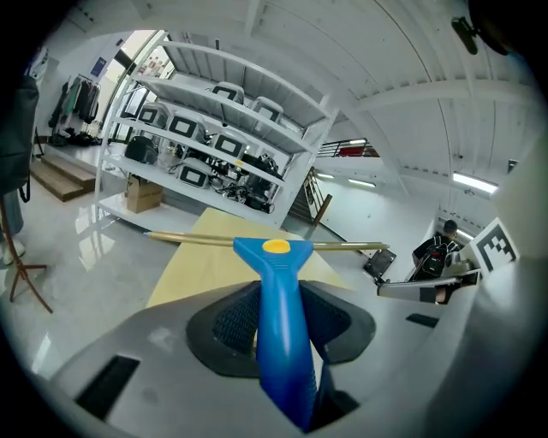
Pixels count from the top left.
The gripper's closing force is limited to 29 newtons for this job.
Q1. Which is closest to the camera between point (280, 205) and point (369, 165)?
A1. point (280, 205)

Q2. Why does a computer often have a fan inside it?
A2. The fan moves air through the computer to keep its parts from overheating.

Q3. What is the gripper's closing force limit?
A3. 29 newtons

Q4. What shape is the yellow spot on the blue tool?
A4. Oval

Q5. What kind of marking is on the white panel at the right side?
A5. A black and white square-block pattern

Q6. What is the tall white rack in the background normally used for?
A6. It is used for storing things on its shelves.

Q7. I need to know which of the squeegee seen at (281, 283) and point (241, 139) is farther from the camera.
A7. point (241, 139)

